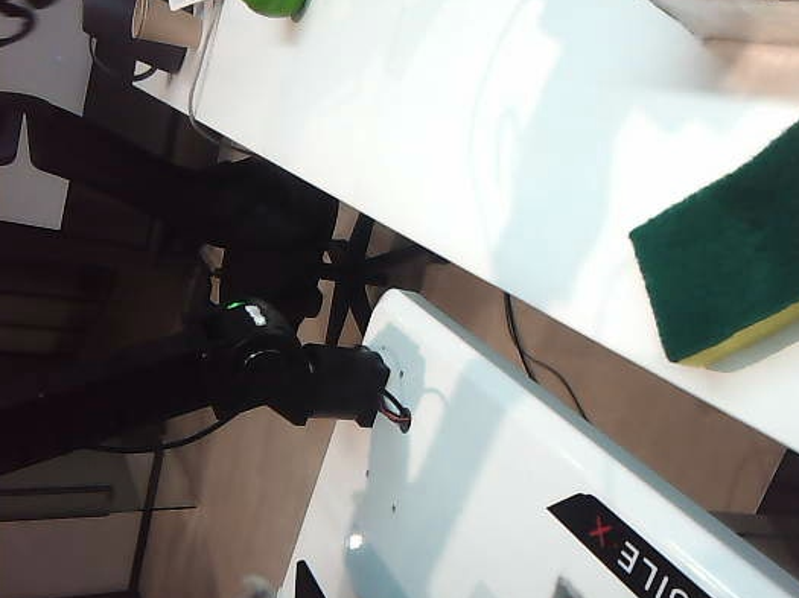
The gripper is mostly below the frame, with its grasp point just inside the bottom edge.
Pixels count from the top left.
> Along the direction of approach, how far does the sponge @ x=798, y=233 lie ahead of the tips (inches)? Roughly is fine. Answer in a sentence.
The sponge @ x=798, y=233 lies ahead of the gripper tips, along the gripper axis, by 8 in.
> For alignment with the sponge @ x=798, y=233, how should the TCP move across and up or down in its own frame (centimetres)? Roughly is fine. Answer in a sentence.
To center the sponge @ x=798, y=233 on the tool axis, the gripper moves 13 cm to the right and 3 cm down.
